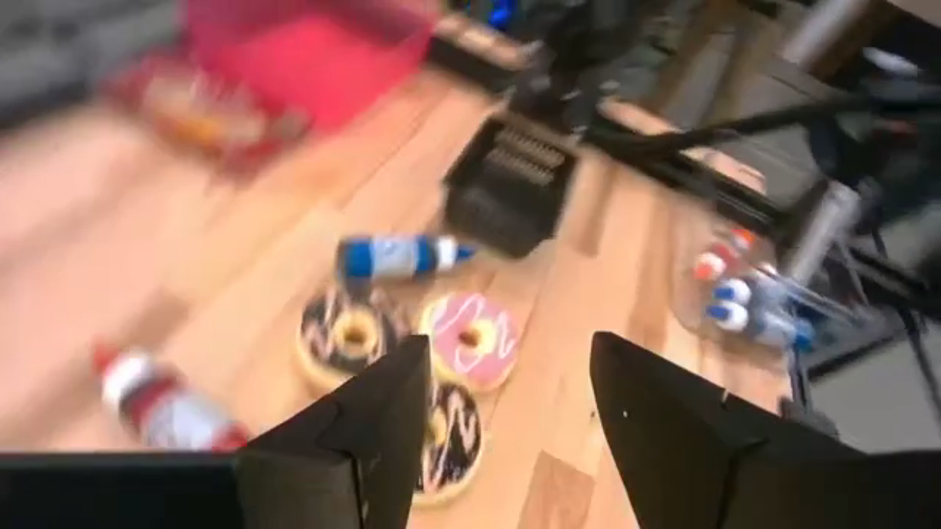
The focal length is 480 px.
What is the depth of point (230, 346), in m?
0.33
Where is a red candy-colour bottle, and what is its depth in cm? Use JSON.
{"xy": [178, 420], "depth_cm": 26.2}
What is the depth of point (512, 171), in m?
0.56
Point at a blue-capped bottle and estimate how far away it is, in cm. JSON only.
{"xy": [374, 257], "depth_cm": 37.9}
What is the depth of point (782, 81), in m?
3.71
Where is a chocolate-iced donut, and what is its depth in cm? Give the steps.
Position in the image: (355, 329)
Edge pixels: (302, 360), (387, 299)
Apparent size = sqrt((387 - 302)^2 + (360 - 299)^2) = 105 px
Physical size: about 7.4 cm
Distance = focal length * physical size / apparent size = 480 * 7.4 / 105 = 33.8 cm
